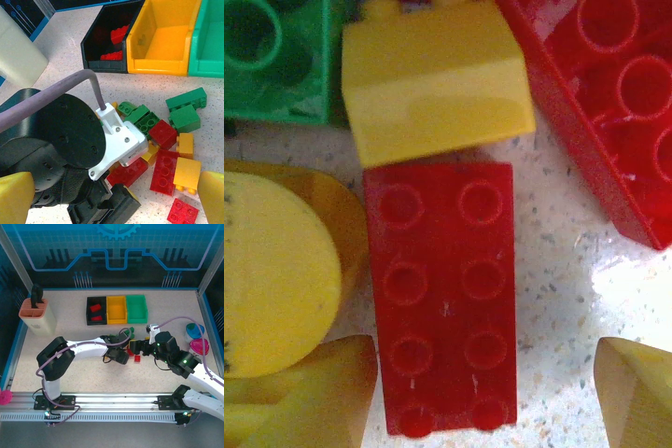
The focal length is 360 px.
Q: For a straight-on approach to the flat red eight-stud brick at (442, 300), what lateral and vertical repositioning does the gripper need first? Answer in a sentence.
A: Pointing the fingers straight at the flat red eight-stud brick at (442, 300) calls for a shift of 9 millimetres left and 22 millimetres up.
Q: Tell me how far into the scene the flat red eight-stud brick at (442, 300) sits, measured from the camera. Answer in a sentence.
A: The distance from the camera to the flat red eight-stud brick at (442, 300) comes out to 80 millimetres.
